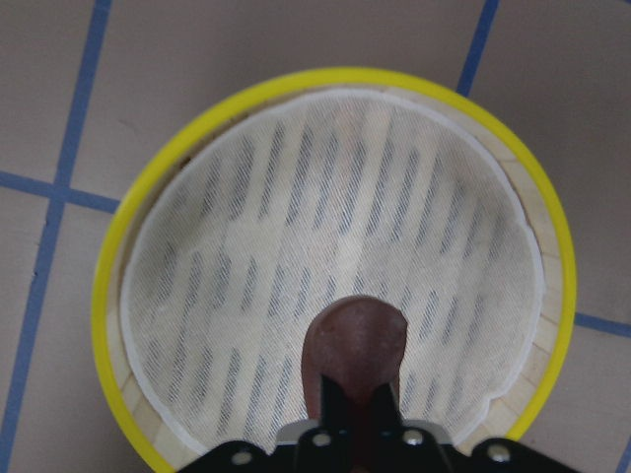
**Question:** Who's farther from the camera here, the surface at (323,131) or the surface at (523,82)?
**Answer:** The surface at (523,82).

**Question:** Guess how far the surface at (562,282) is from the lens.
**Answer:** 223mm.

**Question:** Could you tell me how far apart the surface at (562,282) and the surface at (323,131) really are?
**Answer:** 138mm.

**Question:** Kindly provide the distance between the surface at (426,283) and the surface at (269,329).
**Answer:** 86mm.

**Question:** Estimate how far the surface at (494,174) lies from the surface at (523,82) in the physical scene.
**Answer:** 134mm.

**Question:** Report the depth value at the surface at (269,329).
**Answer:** 236mm.

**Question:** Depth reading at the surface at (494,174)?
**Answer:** 228mm.

